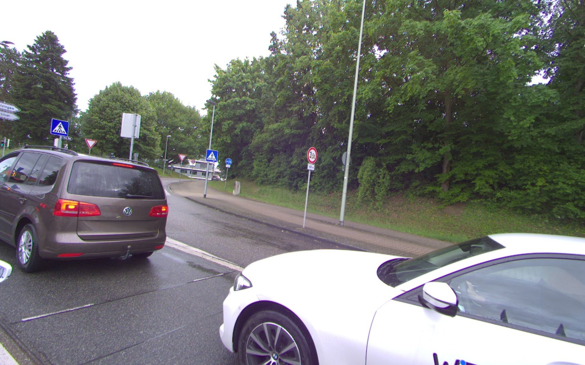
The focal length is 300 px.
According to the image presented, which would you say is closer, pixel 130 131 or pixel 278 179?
pixel 278 179

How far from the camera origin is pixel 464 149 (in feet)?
49.3

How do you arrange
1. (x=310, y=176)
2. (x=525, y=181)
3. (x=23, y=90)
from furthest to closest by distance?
(x=23, y=90), (x=310, y=176), (x=525, y=181)

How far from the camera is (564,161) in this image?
12.6m

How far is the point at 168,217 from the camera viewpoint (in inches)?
199

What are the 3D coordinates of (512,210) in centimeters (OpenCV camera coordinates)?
(1023, 92, 1408)

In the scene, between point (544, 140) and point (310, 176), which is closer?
point (544, 140)

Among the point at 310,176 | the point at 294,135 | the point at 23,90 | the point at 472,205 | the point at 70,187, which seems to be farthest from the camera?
the point at 23,90

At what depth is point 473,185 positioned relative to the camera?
51.9 feet

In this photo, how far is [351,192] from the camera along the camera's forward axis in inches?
778

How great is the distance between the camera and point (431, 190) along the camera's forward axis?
15619 mm

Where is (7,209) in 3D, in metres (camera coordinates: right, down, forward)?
(-4.03, 0.25, 4.22)

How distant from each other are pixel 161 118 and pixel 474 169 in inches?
2748

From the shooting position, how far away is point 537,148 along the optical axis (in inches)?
501

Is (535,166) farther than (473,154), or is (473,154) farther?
(473,154)

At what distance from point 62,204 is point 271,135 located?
913 inches

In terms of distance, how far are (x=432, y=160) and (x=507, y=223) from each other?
4220mm

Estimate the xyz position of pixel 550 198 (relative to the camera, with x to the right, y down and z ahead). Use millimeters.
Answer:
(10996, 339, 12878)

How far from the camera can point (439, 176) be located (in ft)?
51.5

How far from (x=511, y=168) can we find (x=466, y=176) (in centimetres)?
202

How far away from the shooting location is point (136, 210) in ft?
14.3

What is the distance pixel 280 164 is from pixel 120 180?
2088 centimetres

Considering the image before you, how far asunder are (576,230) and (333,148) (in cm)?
1222
